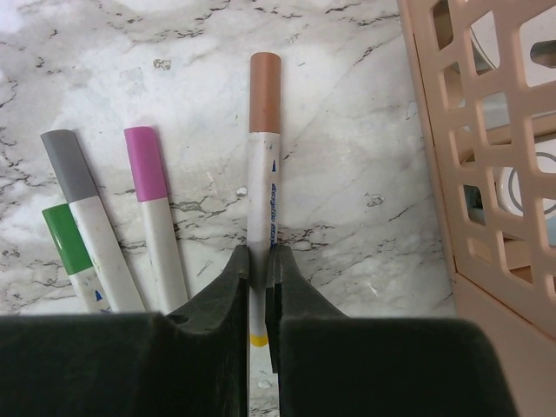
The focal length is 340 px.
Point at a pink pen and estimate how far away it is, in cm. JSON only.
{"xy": [142, 141], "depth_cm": 13.9}
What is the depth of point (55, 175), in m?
0.152
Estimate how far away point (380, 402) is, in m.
0.029
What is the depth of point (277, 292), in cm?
9.4
